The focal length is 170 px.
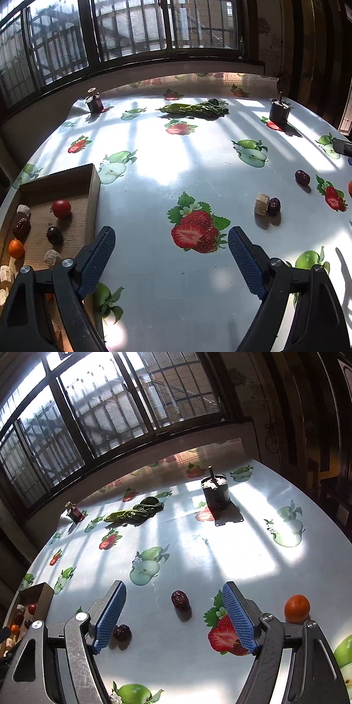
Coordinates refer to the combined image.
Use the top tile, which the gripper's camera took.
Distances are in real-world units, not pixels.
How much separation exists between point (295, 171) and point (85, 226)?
34.4 cm

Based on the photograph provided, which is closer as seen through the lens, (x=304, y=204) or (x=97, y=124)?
(x=304, y=204)

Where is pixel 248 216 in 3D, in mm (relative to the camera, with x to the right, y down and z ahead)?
(96, 52, 200)

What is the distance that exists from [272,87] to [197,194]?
0.632m

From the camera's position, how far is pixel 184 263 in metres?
0.164

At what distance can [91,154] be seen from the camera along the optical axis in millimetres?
336

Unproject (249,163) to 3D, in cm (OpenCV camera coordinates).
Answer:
(12.9, -2.2, 27.2)

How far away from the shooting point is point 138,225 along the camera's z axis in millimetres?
204

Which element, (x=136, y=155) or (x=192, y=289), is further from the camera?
(x=136, y=155)

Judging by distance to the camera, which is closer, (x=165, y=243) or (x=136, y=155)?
(x=165, y=243)

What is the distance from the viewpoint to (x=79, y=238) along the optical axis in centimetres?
18.8

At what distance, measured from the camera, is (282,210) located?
7.81 inches

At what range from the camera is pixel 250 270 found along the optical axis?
0.221ft

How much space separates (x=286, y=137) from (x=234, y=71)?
41.05 inches

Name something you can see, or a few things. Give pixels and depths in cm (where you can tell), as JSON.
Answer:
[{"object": "beige cube", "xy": [261, 204], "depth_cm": 18.5}, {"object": "dark date", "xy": [22, 228]}, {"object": "tablecloth", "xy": [186, 168], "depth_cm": 27.3}, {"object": "dark plum", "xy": [54, 235], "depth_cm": 17.0}, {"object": "red tomato", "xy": [62, 209], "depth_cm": 20.0}, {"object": "small dark jar", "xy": [95, 103], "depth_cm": 52.0}]

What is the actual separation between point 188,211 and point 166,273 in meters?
0.086

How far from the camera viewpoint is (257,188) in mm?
232

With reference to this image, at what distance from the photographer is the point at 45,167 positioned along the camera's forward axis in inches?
12.77
